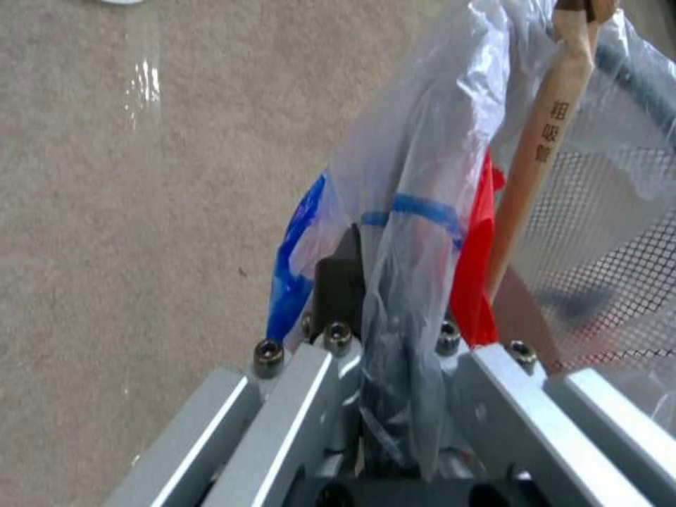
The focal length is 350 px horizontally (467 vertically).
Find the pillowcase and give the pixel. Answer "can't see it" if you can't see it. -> can't see it
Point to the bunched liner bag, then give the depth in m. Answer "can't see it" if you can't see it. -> [415, 212], 0.09 meters
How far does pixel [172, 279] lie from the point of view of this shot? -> roughly 0.43 meters
